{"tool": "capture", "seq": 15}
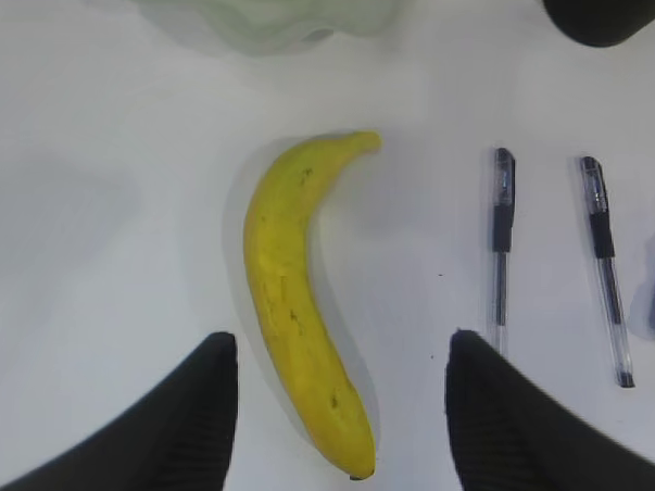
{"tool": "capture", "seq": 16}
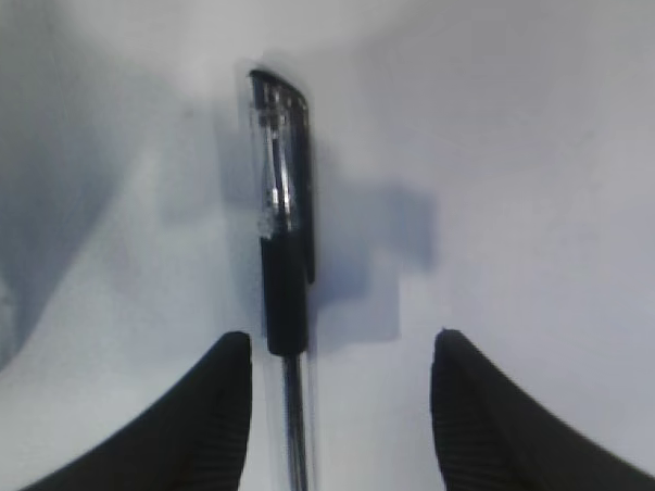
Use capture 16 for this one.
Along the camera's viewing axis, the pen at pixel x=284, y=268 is 127 millimetres out.
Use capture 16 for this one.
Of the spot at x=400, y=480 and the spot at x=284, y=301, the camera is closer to the spot at x=284, y=301.
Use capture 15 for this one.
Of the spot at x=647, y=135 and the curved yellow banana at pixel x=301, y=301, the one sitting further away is the spot at x=647, y=135.
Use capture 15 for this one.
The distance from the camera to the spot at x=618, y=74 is 377 millimetres.
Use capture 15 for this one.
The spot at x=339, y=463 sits 286 millimetres from the camera.
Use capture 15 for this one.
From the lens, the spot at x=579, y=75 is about 371 millimetres away.
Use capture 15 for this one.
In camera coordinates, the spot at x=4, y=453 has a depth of 284 millimetres.
